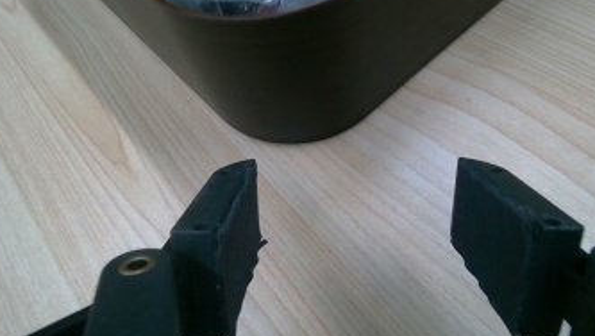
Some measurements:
**Work out how far the point at (406,306) is from the camera's viewpoint. Round it. Answer in a sentence.**
The camera is separated from the point at (406,306) by 12 centimetres.

**Estimate the camera's range to the point at (93,179). Round it. Answer in a sentence.**
The depth of the point at (93,179) is 16 centimetres.

**Need depth of the box wall at pixel (320,59) from the camera. Round it. Answer in a sentence.**
Along the camera's viewing axis, the box wall at pixel (320,59) is 12 centimetres out.

**If I'm looking through this camera, how far away is the point at (544,299)? Round it. Answer in a sentence.**
The distance between the camera and the point at (544,299) comes out to 7 centimetres.

**I'd like the distance from the camera to the point at (513,67). Round it. Answer in a sentence.**
In this image, the depth of the point at (513,67) is roughly 16 centimetres.

**Which of the point at (218,217) and the point at (281,322) is at the greater distance from the camera? Answer in a sentence.**
Comparing the point at (281,322) and the point at (218,217), the more distant object is the point at (281,322).

**what is distance of the point at (274,38) to the camera
Round it. Answer in a sentence.**
The distance from the camera to the point at (274,38) is 11 centimetres.

**Determine the distance from the point at (218,217) to the box wall at pixel (320,59). Round it. Answer in a sentence.**
A straight line from the point at (218,217) to the box wall at pixel (320,59) would be 6 centimetres long.

